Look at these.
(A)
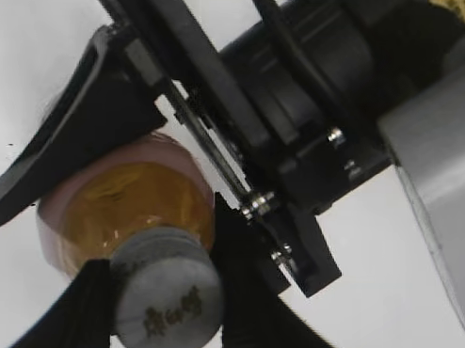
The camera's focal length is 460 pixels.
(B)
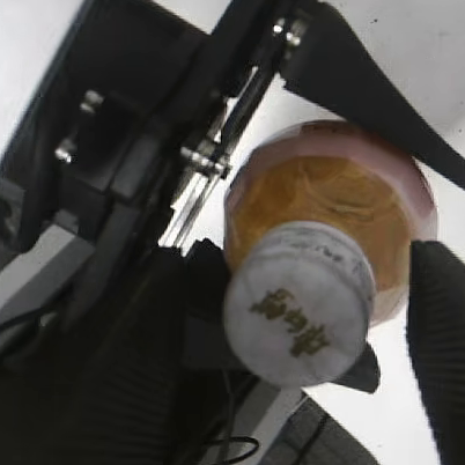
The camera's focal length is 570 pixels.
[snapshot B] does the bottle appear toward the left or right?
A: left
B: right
B
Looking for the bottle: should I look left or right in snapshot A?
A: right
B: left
B
